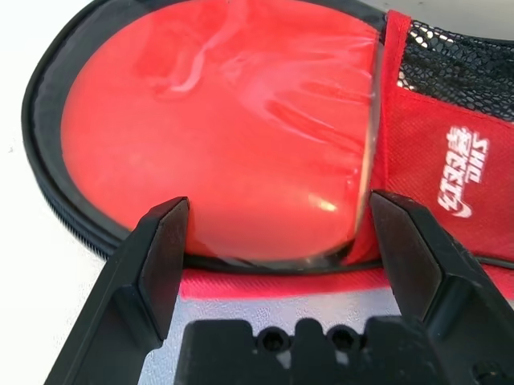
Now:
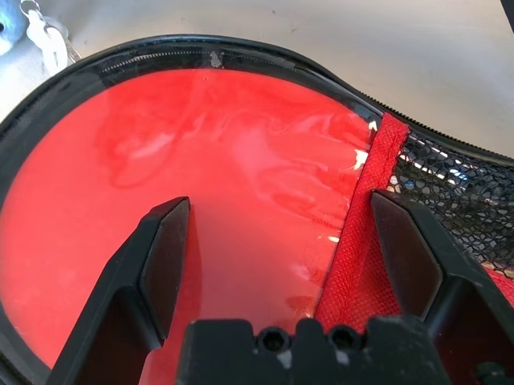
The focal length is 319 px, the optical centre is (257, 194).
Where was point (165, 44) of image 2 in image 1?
out of view
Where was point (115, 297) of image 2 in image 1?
on the gripper
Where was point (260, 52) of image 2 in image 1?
out of view
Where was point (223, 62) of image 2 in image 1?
out of view
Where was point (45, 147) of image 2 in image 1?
out of view
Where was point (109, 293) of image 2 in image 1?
on the gripper
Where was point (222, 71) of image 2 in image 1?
out of view
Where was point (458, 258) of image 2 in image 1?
on the gripper
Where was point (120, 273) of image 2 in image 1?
on the gripper
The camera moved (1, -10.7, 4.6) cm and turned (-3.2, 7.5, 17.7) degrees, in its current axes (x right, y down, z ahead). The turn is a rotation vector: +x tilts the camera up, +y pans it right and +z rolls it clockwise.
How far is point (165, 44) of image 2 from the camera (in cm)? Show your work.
Same point in image 1: out of view, so can't triangulate
Depth by eye ≈ 15.0 cm
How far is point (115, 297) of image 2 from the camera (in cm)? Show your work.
Same point in image 1: it moves with the camera, so can't triangulate
Depth by eye ≈ 7.3 cm
